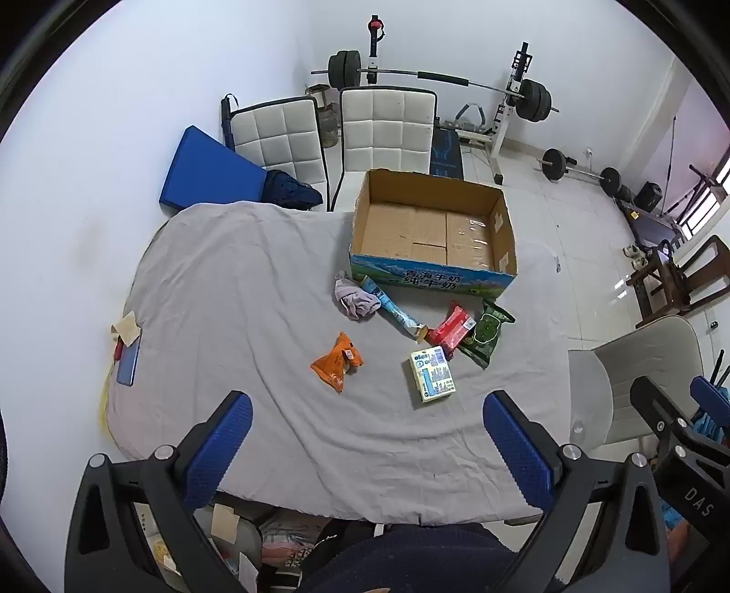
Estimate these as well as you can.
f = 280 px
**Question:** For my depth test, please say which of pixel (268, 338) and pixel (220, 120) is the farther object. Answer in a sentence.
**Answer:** Pixel (220, 120) is the farther one.

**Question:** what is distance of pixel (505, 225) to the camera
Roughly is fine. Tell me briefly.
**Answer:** 57 cm from the camera.

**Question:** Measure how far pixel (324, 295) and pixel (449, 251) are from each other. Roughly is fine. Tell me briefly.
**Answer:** ~31 cm

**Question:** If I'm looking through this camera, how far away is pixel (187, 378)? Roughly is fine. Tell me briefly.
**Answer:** Roughly 51 cm.

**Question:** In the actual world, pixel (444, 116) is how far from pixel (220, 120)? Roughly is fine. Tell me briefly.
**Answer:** roughly 177 cm

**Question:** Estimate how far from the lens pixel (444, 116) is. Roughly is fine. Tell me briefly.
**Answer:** About 182 cm.

